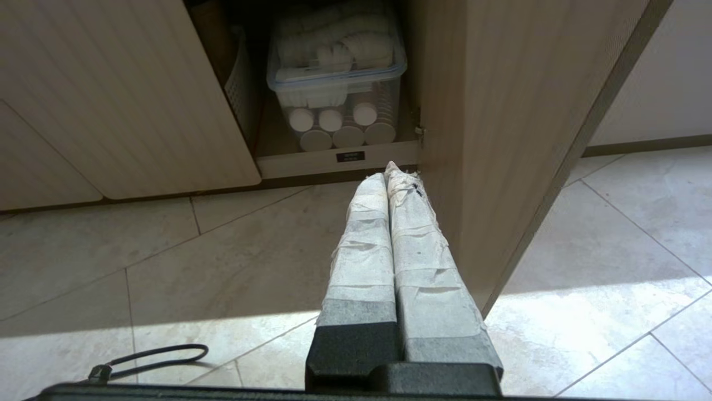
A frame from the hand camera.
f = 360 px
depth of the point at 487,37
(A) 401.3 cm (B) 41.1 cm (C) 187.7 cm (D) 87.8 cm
(B) 41.1 cm
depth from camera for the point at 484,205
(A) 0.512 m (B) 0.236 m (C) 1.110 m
(A) 0.512 m
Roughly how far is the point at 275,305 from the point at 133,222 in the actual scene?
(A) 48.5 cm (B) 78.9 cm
(A) 48.5 cm
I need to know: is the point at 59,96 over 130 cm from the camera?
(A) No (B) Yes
(A) No
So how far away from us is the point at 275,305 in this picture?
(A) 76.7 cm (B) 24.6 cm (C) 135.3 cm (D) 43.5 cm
(A) 76.7 cm
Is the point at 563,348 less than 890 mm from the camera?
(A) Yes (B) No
(A) Yes
